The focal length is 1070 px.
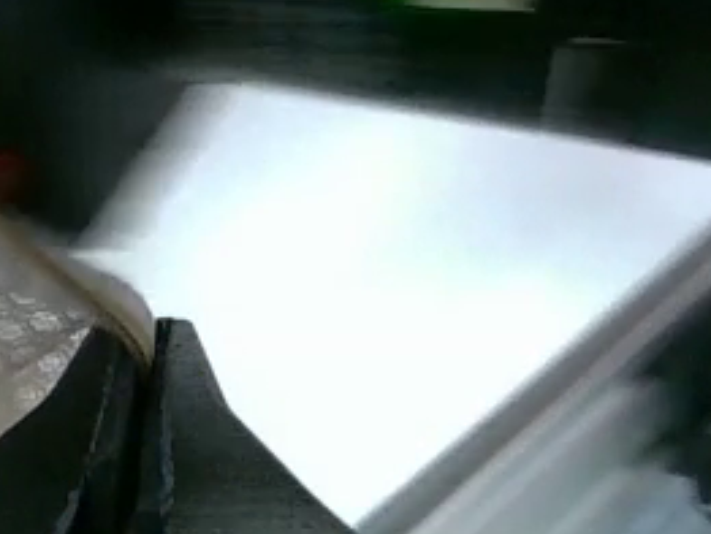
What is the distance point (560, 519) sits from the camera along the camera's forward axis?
0.379m

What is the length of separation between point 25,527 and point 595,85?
68 millimetres

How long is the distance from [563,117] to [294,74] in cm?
2.9

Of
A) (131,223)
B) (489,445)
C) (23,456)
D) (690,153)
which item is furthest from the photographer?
(489,445)

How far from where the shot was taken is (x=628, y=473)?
0.403 metres

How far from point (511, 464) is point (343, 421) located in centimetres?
7.4

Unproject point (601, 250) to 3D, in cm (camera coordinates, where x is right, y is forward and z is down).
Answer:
(8.2, 37.9, -0.6)

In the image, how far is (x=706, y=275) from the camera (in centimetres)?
41.7

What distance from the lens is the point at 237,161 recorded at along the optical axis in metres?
0.271

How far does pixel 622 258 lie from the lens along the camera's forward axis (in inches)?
15.28

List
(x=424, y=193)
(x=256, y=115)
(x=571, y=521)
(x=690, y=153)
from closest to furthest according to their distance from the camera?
(x=690, y=153), (x=256, y=115), (x=424, y=193), (x=571, y=521)

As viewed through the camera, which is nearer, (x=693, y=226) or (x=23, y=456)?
(x=23, y=456)

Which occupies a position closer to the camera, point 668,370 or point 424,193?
point 424,193

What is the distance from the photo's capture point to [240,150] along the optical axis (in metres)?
0.272

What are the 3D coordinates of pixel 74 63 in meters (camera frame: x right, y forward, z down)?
(-0.031, 0.115, -0.023)

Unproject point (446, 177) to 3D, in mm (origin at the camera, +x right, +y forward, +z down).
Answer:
(26, 324, -27)

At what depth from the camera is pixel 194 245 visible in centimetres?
26.5

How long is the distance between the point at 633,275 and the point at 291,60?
0.299m

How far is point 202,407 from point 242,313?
17.3 centimetres

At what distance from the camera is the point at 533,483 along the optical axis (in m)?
0.368

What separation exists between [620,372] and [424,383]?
3.69 inches

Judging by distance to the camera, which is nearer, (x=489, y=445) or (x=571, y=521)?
(x=489, y=445)

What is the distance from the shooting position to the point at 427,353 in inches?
12.92
